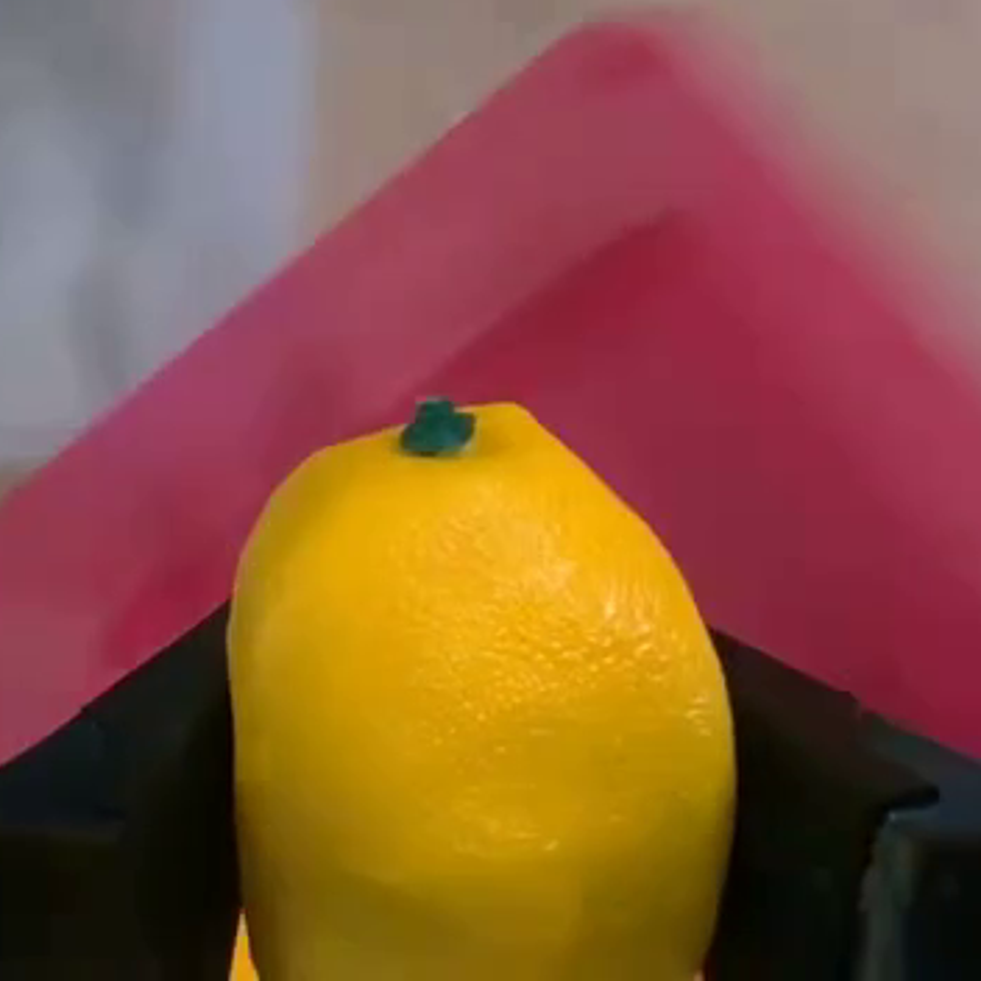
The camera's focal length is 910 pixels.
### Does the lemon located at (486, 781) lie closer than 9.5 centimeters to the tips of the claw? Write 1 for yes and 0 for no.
1

